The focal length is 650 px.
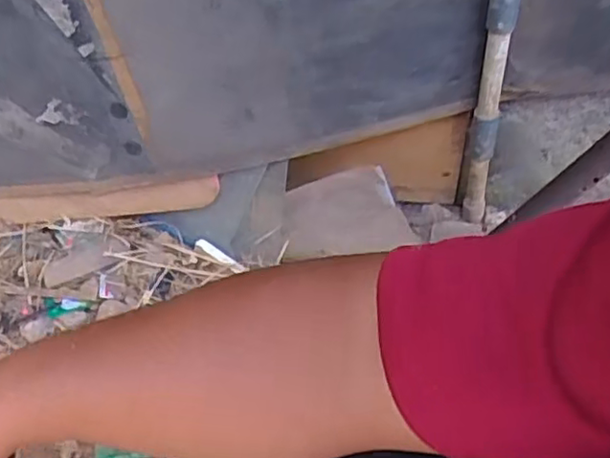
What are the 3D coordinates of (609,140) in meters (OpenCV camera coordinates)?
(0.391, -0.115, 0.875)

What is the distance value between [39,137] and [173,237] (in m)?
0.26

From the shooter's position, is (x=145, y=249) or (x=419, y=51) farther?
(x=145, y=249)

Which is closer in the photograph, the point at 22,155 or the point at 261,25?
the point at 261,25

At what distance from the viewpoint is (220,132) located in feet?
3.07

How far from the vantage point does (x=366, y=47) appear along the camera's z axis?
90.8 centimetres

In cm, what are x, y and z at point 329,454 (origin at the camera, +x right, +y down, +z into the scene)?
(1.3, 12.3, 36.0)

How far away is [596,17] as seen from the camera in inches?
35.93

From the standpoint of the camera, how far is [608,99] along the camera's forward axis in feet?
3.21

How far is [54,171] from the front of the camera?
1.01 metres

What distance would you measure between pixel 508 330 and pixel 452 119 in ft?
2.50

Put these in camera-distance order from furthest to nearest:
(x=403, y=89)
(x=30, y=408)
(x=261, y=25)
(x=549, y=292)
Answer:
1. (x=403, y=89)
2. (x=261, y=25)
3. (x=30, y=408)
4. (x=549, y=292)

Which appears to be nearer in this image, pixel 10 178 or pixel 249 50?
pixel 249 50

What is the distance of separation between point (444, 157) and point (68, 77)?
0.59 m

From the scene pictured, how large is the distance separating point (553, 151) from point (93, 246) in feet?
2.45

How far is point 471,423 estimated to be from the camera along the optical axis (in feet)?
1.02

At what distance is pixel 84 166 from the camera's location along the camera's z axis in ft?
3.25

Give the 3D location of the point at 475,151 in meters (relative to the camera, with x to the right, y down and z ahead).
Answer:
(0.262, -0.120, 1.034)

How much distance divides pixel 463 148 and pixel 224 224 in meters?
0.40

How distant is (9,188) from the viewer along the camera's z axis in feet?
3.52

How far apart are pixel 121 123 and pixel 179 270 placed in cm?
24.9

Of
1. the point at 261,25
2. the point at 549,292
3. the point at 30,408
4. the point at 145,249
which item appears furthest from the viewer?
the point at 145,249

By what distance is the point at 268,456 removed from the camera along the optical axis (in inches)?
14.12
